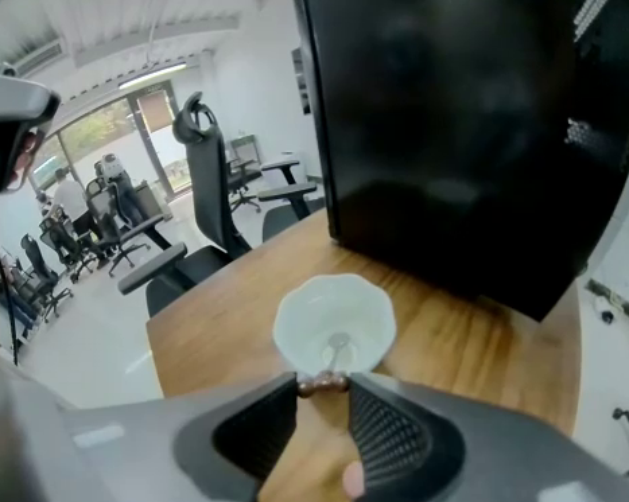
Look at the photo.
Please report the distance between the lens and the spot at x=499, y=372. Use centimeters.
It's roughly 15.4 cm from the lens.

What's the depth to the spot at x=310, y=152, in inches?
108.5 in or so.

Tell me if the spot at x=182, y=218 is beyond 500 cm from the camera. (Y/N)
N

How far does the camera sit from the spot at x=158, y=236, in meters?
Close to 0.935 m.

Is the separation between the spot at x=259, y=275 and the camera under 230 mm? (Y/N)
N

